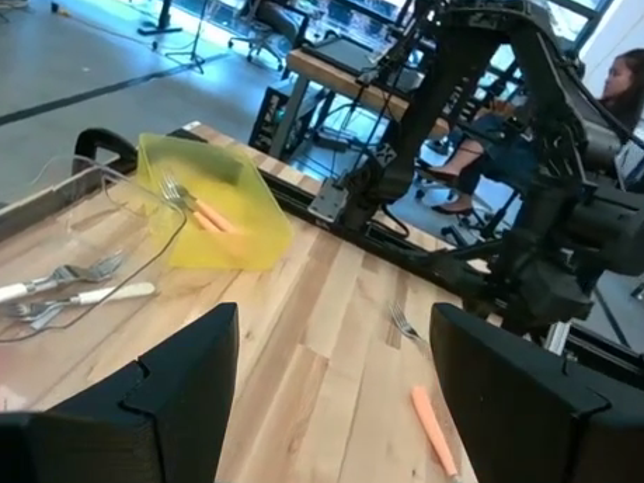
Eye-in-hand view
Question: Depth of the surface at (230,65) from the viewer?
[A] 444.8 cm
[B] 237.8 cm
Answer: [A] 444.8 cm

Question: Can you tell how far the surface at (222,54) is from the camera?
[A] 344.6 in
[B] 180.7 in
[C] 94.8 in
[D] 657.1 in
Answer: [B] 180.7 in

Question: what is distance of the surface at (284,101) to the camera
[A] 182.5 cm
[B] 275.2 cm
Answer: [B] 275.2 cm

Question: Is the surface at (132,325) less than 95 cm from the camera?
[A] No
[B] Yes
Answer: [B] Yes

